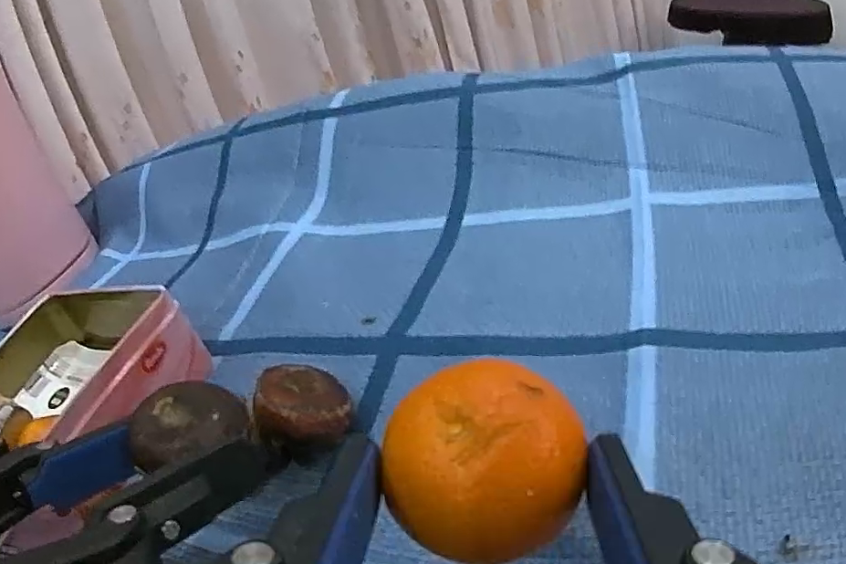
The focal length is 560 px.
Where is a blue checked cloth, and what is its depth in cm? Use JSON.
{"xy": [680, 234], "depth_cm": 25.2}
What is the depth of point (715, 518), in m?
0.14
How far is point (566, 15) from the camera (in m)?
1.75
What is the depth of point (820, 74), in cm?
26.7
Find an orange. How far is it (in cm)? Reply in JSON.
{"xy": [483, 443], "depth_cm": 10.5}
